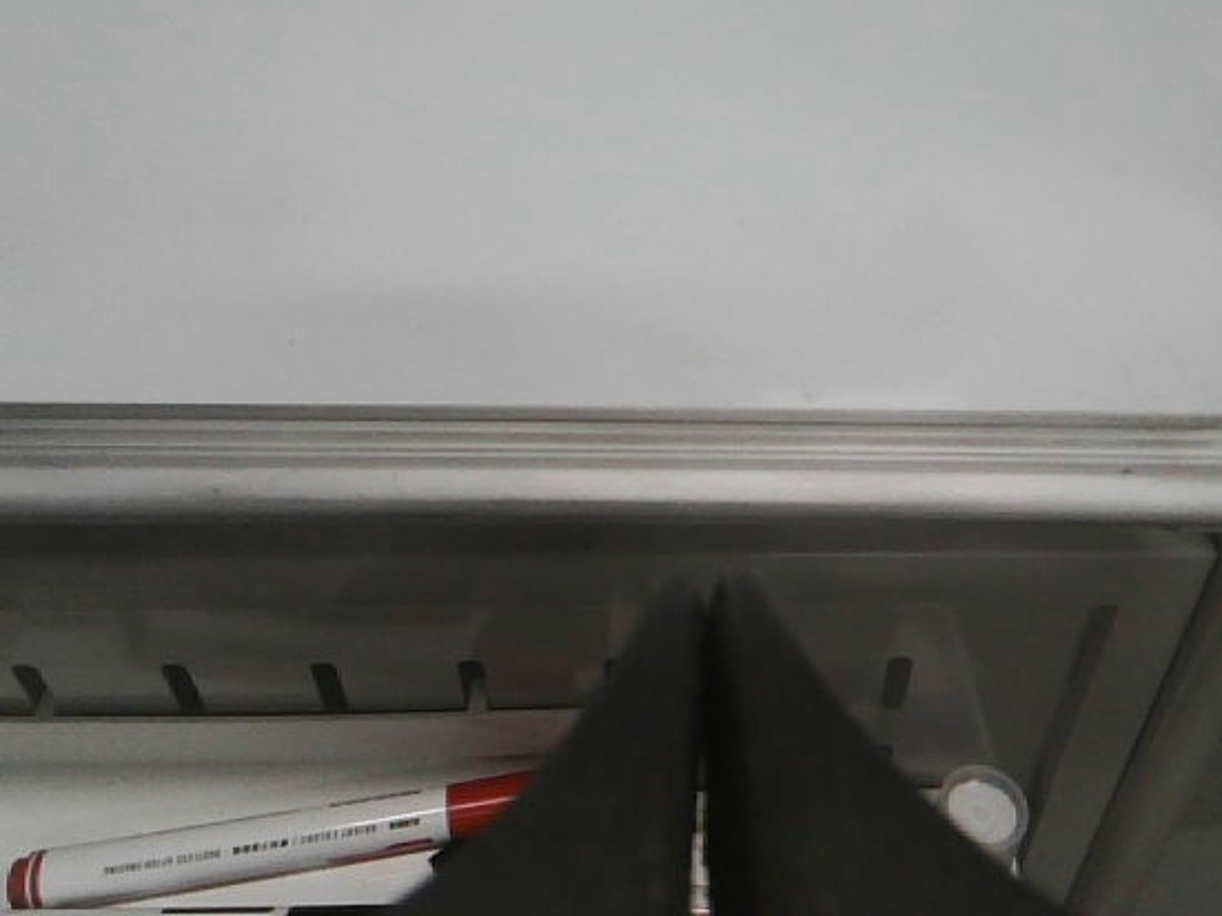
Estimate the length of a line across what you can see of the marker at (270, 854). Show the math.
True size ≈ 1.4 cm
Edges: (265, 818), (274, 875)
Size in pixels = √((274 − 265)² + (875 − 818)²) = 58 px
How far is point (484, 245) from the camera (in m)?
0.20
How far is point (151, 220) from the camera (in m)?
0.19
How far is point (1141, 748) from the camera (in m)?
0.30
